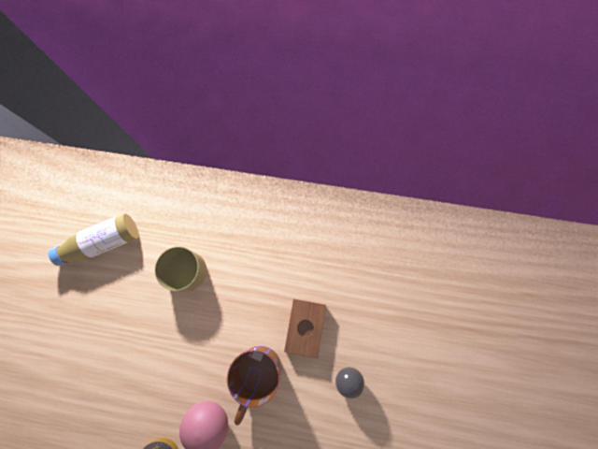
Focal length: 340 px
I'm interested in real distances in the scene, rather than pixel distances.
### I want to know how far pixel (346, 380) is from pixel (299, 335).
roughly 91 millimetres

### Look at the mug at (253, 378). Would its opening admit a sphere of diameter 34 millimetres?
yes

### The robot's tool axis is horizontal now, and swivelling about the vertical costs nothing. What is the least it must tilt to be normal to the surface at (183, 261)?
roughly 90 degrees

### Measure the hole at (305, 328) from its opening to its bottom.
roughly 10 millimetres

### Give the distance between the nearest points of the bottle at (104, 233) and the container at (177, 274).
roughly 63 millimetres

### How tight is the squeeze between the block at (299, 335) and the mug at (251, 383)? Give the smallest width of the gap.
roughly 12 millimetres

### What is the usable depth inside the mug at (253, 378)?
roughly 67 millimetres

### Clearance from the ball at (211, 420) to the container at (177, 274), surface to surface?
roughly 162 millimetres

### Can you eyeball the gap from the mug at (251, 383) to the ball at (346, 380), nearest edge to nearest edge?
roughly 80 millimetres

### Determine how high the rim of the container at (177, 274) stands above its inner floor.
roughly 40 millimetres

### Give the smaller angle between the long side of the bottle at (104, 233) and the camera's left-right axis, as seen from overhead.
roughly 24 degrees

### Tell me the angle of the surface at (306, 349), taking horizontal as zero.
roughly 0 degrees

